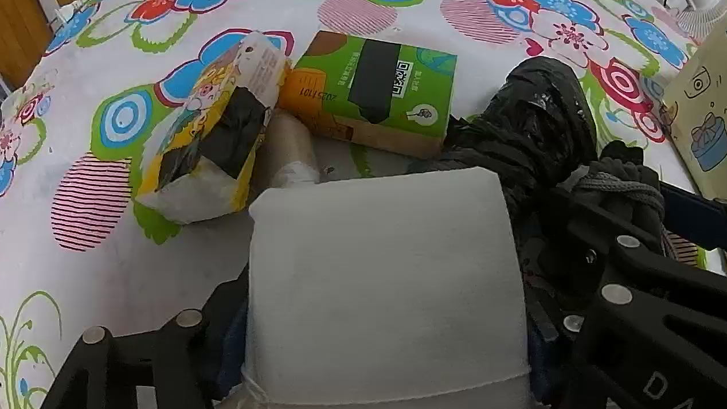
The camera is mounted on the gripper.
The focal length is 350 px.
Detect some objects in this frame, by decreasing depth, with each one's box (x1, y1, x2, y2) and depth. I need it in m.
green cardboard box: [279, 31, 456, 158]; 0.145 m
black plastic bag: [409, 57, 596, 224]; 0.128 m

